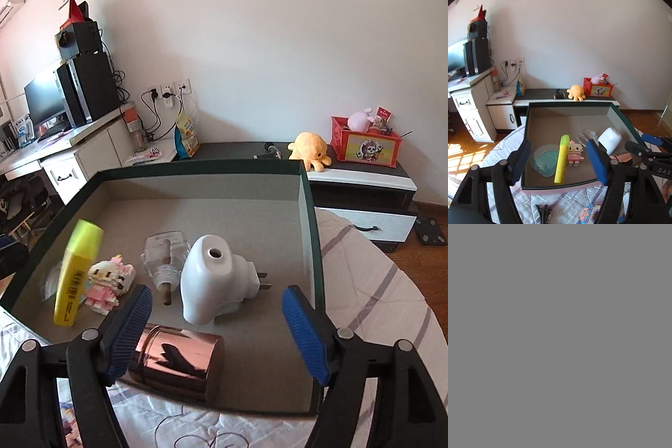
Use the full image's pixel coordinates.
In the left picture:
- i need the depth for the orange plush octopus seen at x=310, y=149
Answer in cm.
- Roughly 86.9 cm.
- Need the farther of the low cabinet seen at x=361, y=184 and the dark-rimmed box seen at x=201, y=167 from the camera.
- The low cabinet.
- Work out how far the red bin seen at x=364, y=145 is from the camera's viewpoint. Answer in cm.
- Roughly 86.0 cm.
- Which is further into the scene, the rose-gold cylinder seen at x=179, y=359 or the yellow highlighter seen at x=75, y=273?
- The yellow highlighter.
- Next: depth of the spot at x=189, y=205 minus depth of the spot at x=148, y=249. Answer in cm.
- Roughly 8.0 cm.
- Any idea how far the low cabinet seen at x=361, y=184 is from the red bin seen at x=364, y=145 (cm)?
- Roughly 21.2 cm.
